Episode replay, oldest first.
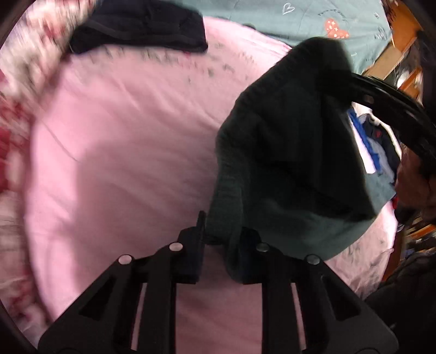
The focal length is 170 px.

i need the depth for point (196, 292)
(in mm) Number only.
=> 108
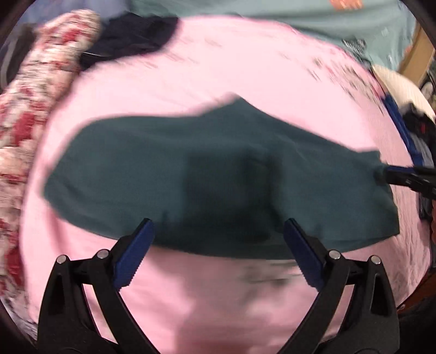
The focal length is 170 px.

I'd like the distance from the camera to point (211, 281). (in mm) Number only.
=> 123
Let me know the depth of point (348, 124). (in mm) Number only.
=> 224
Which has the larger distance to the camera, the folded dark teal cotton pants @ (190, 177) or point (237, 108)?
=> point (237, 108)
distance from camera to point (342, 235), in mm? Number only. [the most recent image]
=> 138
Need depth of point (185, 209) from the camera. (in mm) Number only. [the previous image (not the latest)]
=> 135
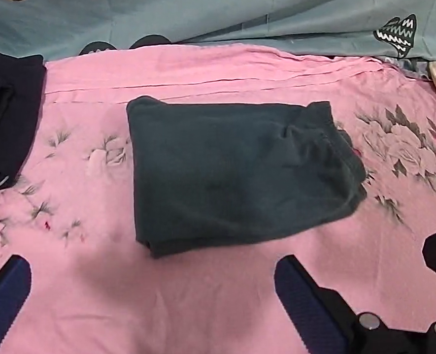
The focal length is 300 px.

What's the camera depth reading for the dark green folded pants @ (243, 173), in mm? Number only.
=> 307
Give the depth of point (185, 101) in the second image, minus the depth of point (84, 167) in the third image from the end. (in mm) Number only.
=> 104
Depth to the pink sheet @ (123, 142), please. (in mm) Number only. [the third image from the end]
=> 136
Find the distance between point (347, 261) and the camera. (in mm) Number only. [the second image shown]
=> 55
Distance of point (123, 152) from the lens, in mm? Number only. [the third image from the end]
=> 132
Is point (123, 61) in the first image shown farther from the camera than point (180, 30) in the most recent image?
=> no
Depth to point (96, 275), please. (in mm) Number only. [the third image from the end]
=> 83
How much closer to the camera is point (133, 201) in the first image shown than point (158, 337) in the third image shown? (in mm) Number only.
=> 103
